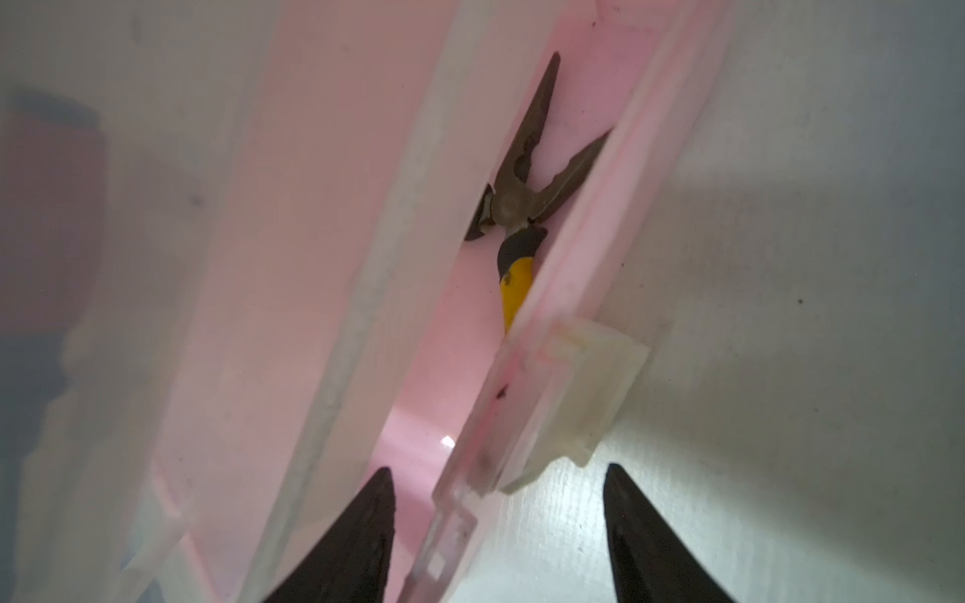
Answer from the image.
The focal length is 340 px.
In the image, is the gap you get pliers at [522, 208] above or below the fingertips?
Above
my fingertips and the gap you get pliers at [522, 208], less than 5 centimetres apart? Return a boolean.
False
